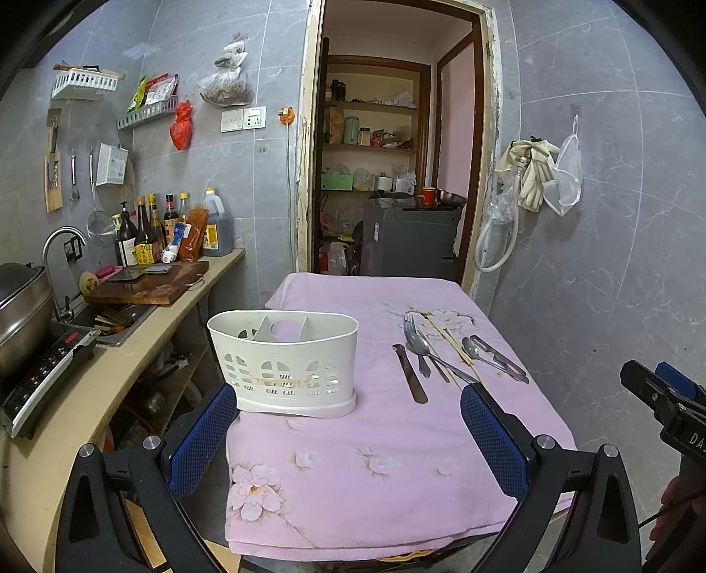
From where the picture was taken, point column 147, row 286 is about 59.4 centimeters away.
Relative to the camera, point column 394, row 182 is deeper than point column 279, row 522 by 179.9 centimeters.
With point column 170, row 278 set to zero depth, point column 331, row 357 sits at -33.8 centimeters.
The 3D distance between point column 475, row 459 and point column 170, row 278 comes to 80.1 centimeters.
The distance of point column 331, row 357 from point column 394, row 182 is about 203.3 centimeters.
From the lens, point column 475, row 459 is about 26.4 centimeters away.
